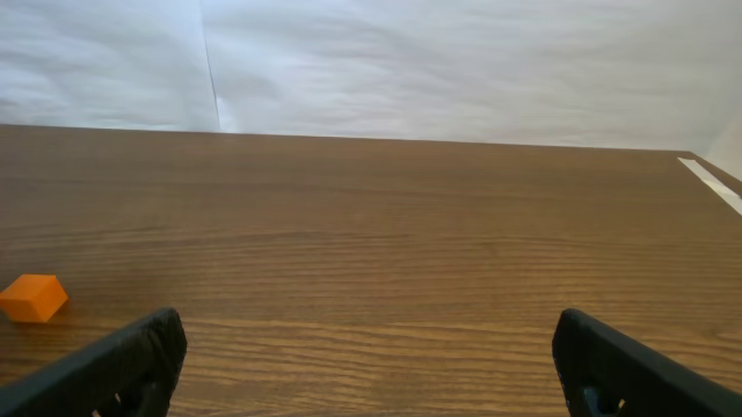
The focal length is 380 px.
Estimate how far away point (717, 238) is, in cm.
43.1
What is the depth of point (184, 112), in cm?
59.8
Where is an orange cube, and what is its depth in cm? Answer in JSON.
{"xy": [31, 297], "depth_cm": 28.2}
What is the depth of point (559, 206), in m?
0.473
